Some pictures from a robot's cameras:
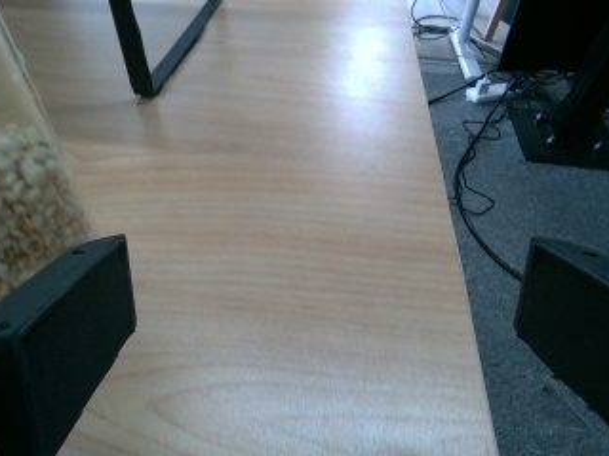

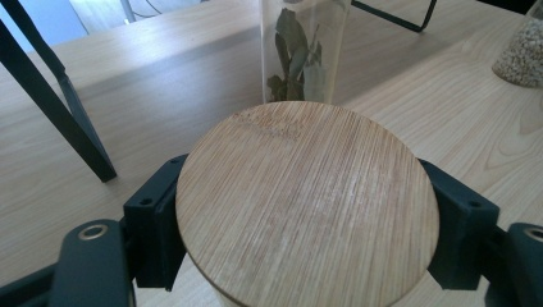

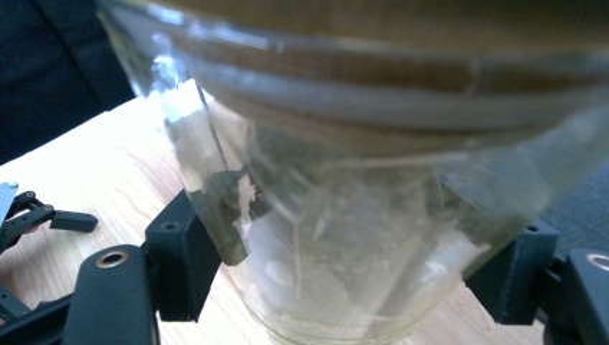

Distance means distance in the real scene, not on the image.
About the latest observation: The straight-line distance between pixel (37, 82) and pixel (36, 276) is 881 millimetres.
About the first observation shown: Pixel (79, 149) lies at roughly 223 millimetres from the camera.
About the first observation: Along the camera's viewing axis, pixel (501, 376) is 813 millimetres out.
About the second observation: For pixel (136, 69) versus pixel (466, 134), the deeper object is pixel (136, 69).
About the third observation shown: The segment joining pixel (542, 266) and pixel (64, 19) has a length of 1205 millimetres.
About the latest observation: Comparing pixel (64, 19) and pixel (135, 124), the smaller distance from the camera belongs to pixel (135, 124).
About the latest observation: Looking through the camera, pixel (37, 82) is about 929 millimetres away.
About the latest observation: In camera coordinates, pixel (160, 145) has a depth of 436 millimetres.
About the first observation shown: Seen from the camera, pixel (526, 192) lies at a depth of 1196 millimetres.
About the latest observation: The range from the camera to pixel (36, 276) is 324 millimetres.
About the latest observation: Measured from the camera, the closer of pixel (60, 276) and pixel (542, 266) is pixel (542, 266).
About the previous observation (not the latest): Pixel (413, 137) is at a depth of 278 millimetres.
